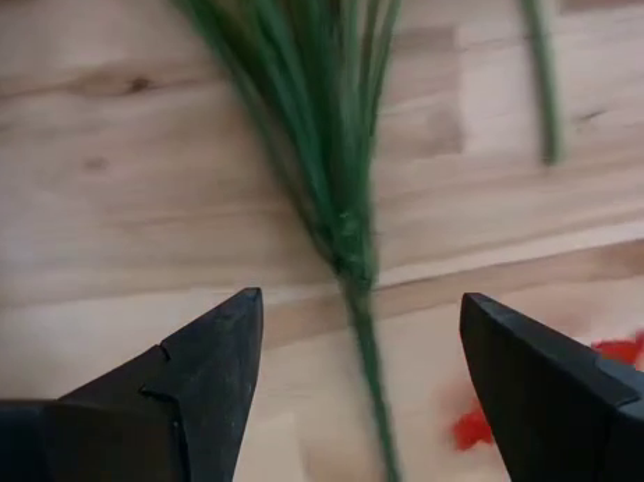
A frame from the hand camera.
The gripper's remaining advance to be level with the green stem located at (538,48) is 0.090 metres.
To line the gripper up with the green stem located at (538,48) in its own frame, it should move 0.071 metres right and 0.064 metres up.
